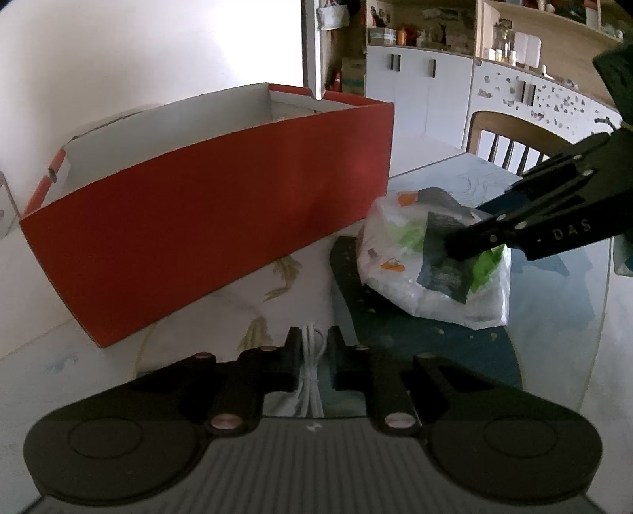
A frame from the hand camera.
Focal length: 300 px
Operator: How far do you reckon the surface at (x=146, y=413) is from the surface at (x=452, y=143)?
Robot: Roughly 224.2 centimeters.
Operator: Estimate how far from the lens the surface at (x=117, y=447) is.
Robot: About 4.2 centimeters from the camera.
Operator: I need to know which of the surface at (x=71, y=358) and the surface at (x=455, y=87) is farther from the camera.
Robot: The surface at (x=455, y=87) is more distant.
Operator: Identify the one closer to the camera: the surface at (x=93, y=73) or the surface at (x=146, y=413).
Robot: The surface at (x=146, y=413) sits closer.
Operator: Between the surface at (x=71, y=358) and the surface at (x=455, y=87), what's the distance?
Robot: I get 221.4 centimeters.
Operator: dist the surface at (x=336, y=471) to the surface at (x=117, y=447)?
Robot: Straight line: 4.4 centimeters.
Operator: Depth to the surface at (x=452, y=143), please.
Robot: Looks like 182.0 centimeters.
